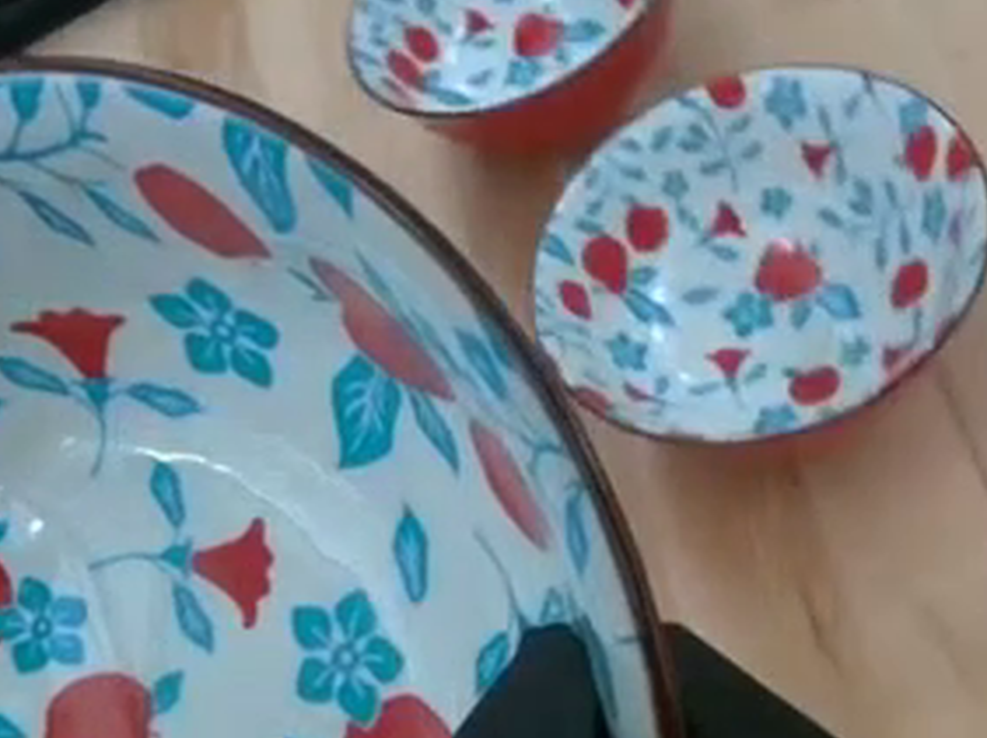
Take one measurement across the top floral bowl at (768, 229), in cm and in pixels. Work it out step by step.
Physical size ~ 10.3 cm
Edge pixels: (764, 71), (764, 435)
Size in the image = 435 - 71 = 364 px
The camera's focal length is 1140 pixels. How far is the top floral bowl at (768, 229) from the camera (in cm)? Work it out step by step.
Depth = focal length * physical size / size in the image = 1140 * 10.3 / 364 = 32.3 cm
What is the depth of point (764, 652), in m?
0.304
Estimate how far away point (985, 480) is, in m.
0.301
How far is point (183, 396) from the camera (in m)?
0.133
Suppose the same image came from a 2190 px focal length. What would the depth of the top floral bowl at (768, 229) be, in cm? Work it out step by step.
Depth = focal length * physical size / size in the image = 2190 * 10.3 / 364 = 62.0 cm
